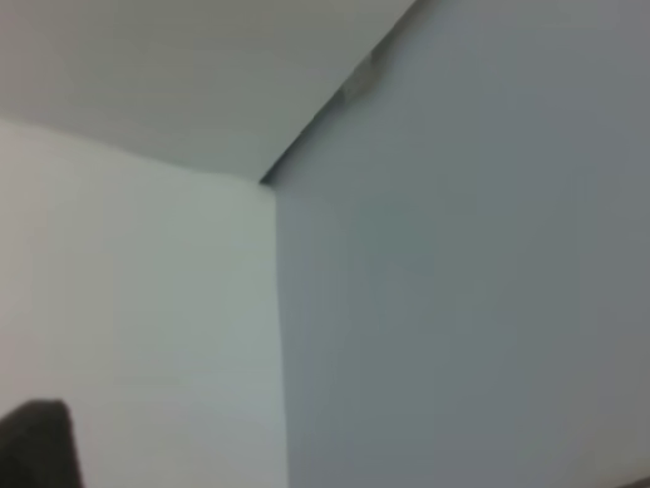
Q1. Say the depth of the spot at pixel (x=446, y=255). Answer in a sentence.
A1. From the lens, the spot at pixel (x=446, y=255) is about 54.3 centimeters away.

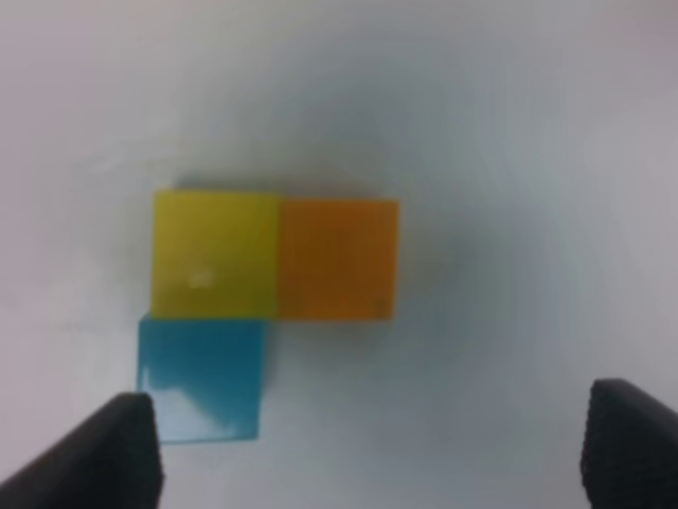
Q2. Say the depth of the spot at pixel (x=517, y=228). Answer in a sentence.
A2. From the lens, the spot at pixel (x=517, y=228) is about 26.3 centimeters away.

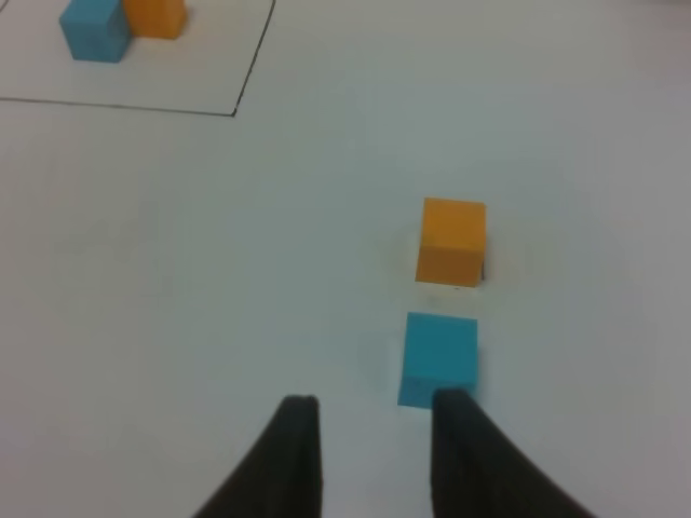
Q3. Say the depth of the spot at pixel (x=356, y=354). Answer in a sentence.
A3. From the lens, the spot at pixel (x=356, y=354) is about 40.2 centimeters away.

